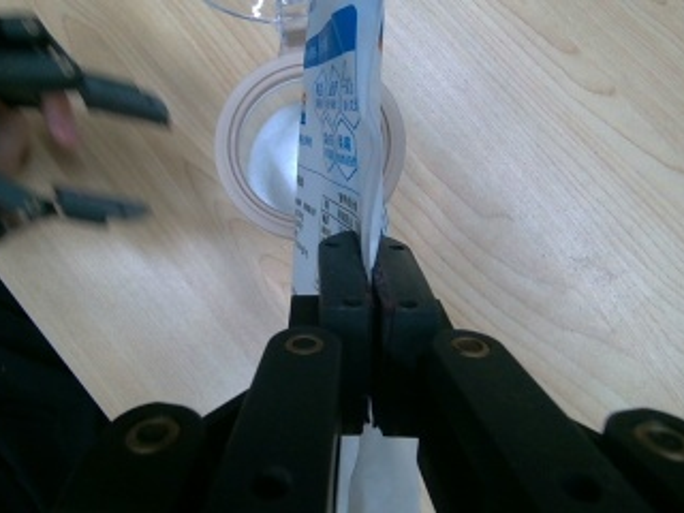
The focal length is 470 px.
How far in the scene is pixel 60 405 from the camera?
0.319m

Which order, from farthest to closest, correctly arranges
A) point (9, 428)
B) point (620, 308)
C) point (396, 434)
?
1. point (9, 428)
2. point (620, 308)
3. point (396, 434)

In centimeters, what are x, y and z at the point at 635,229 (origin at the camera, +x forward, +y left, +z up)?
(27.8, -17.2, 1.6)

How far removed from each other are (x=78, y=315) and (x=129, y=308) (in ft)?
0.110

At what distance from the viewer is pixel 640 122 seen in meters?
0.280

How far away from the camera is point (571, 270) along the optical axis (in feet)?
0.914

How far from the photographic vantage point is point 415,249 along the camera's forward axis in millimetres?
280

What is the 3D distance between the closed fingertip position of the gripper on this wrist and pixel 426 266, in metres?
0.174

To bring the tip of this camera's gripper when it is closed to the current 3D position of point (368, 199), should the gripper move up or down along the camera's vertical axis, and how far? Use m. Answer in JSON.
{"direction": "up", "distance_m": 0.019}

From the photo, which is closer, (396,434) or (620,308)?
(396,434)

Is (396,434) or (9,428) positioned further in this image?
(9,428)

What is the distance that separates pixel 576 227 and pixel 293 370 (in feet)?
0.849

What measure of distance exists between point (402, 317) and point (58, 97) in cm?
23.4

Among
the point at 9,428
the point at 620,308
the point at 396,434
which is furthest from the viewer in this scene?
the point at 9,428

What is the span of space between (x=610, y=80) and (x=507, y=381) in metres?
0.282

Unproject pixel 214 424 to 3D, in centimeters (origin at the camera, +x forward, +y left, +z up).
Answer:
(6.4, 1.8, -2.4)

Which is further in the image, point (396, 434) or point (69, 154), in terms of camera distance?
point (69, 154)

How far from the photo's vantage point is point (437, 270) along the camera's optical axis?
11.03 inches

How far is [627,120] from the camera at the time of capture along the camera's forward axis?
0.280m

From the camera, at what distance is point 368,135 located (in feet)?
0.317

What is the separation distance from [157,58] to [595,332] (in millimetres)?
314

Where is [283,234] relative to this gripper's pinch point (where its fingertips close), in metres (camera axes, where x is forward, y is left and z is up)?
(0.079, 0.028, 0.016)

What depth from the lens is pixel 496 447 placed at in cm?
5.4

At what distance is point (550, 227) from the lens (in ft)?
0.917

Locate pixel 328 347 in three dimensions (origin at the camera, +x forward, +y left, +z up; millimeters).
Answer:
(73, 2, -14)

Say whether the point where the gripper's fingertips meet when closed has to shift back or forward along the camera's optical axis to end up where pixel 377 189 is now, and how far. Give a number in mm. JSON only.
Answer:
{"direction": "back", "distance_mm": 18}

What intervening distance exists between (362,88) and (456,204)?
195 millimetres
